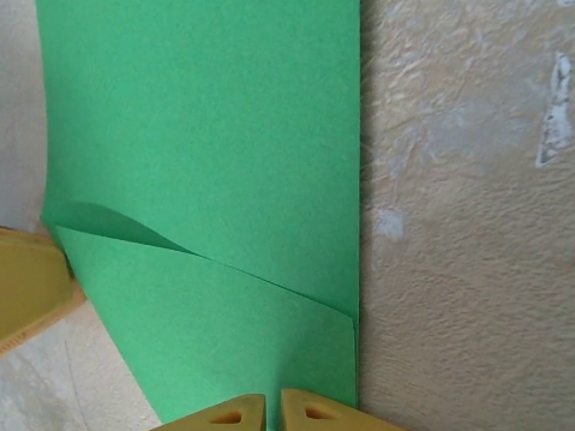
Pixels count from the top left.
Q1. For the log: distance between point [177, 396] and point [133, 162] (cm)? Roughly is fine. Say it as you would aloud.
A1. Six centimetres

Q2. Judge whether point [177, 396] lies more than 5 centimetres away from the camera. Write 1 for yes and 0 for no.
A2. 1

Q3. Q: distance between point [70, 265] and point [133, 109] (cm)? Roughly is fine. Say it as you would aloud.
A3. Six centimetres

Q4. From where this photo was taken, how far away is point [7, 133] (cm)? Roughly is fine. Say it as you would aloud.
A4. Fifteen centimetres

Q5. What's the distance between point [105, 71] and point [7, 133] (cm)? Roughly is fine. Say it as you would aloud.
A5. Seven centimetres

